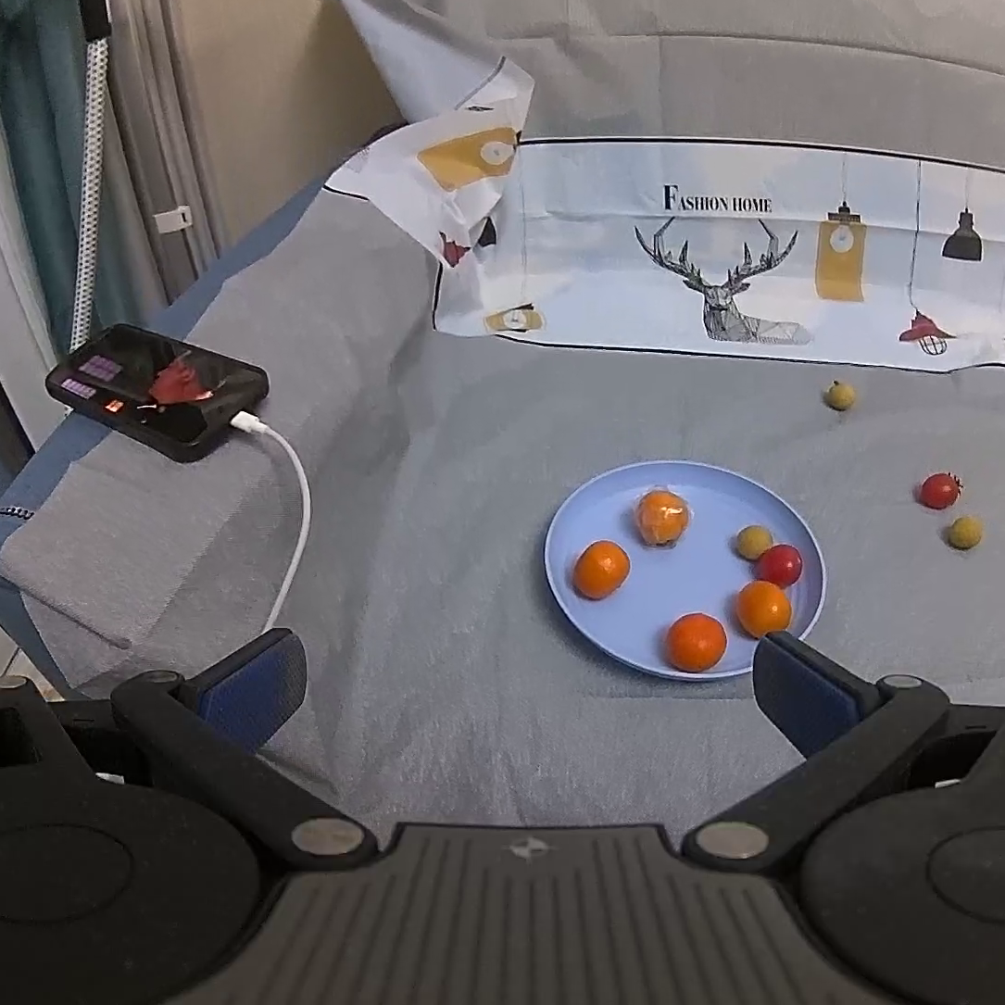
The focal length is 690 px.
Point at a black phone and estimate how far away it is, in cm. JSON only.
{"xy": [157, 391], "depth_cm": 36.1}
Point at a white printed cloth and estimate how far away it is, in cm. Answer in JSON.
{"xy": [832, 269], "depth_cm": 74.4}
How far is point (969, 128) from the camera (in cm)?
61.9
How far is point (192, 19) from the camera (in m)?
0.803
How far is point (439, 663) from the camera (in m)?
0.424
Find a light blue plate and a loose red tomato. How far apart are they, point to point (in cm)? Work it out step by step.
Light blue plate: pixel (609, 500), depth ≈ 51.6 cm
Loose red tomato: pixel (938, 491), depth ≈ 50.5 cm
Gap in the image plane ≈ 28.0 cm
Depth gap = 51.6 - 50.5 = 1.1 cm
Distance = √(gap in the image plane² + depth gap²) = √(28.0² + 1.1²) = 28.0 cm
